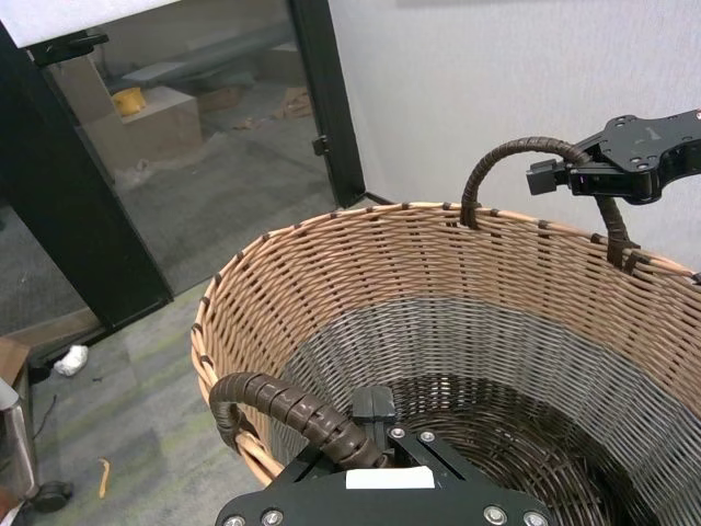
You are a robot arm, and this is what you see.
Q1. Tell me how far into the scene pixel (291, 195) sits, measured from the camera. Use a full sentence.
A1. Measured from the camera, pixel (291, 195) is 2087 mm away.

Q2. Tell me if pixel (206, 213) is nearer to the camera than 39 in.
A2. no

